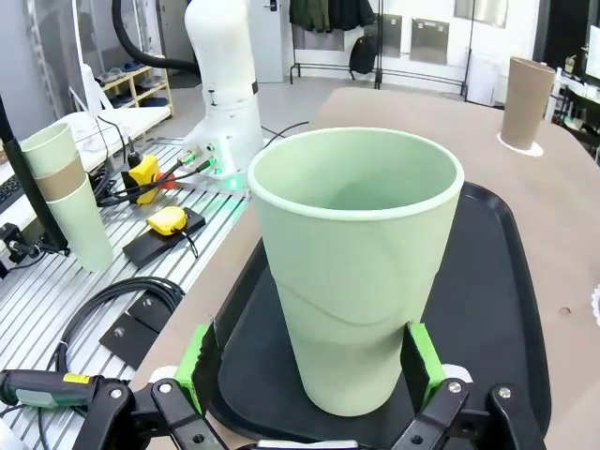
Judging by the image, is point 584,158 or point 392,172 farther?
point 584,158

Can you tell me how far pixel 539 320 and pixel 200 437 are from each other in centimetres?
27.8

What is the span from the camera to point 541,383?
19.1cm

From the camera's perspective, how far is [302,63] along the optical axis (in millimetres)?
3660

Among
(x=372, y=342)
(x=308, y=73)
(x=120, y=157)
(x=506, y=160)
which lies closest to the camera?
(x=372, y=342)

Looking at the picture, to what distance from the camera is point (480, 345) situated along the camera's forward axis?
23.5 cm

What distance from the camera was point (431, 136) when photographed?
0.534m

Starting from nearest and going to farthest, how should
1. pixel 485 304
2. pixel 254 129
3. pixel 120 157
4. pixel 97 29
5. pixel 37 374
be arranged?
pixel 485 304, pixel 37 374, pixel 254 129, pixel 120 157, pixel 97 29

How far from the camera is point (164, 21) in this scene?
3501 mm

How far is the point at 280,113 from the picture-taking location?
2.938 meters

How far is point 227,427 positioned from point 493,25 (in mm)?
4050

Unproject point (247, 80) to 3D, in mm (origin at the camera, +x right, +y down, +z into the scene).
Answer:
(-106, -301, 607)

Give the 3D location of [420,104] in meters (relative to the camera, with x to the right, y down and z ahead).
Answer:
(0.256, -0.280, 0.660)

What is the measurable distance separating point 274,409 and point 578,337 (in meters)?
0.273

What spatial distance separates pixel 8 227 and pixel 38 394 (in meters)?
0.412

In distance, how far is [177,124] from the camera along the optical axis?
9.418ft

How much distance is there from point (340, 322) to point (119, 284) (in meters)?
0.463

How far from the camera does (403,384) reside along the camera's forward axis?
0.712 feet

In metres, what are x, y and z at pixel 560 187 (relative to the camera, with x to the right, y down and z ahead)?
(0.402, -0.074, 0.413)

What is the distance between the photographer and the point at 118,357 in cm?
38.5

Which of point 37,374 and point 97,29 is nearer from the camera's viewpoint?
point 37,374

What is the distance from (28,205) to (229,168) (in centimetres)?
48.8

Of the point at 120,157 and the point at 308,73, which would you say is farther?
the point at 308,73
